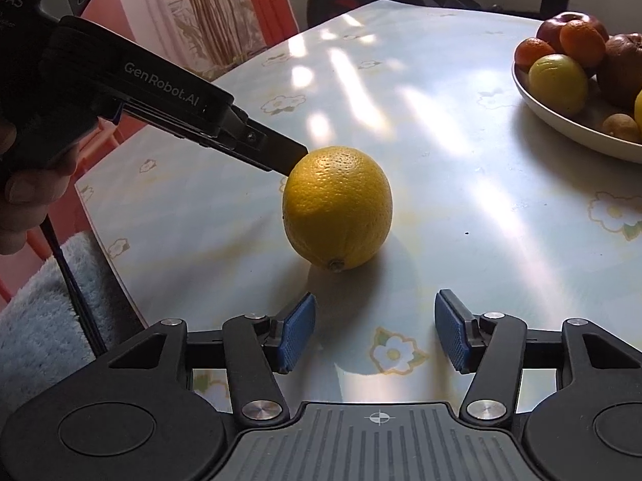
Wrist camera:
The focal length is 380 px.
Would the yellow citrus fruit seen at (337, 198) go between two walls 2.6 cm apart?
no

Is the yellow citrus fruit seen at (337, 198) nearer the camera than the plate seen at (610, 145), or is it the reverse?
the yellow citrus fruit

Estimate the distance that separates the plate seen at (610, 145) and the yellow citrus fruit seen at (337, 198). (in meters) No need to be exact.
0.17 m

